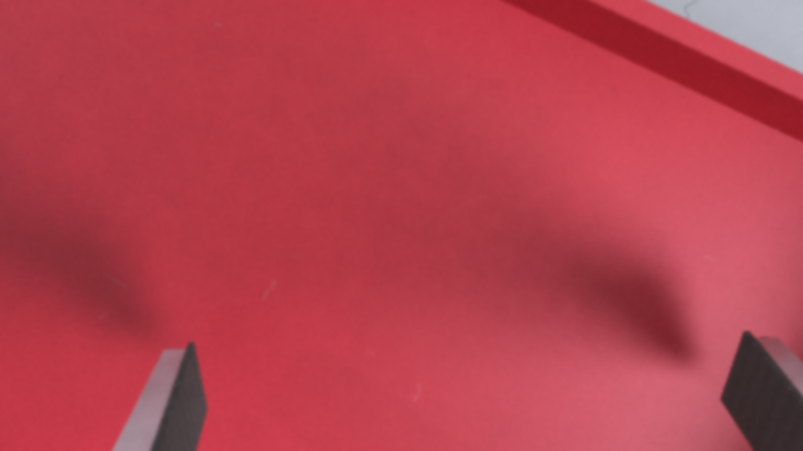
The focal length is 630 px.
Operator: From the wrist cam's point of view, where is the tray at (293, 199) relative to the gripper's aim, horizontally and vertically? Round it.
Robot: left: 1 in, up: 1 in
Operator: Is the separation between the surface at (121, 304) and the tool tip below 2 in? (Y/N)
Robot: N
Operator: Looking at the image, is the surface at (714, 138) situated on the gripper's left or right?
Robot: right
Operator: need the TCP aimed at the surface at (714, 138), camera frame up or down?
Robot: up
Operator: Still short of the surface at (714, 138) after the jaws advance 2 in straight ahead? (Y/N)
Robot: N
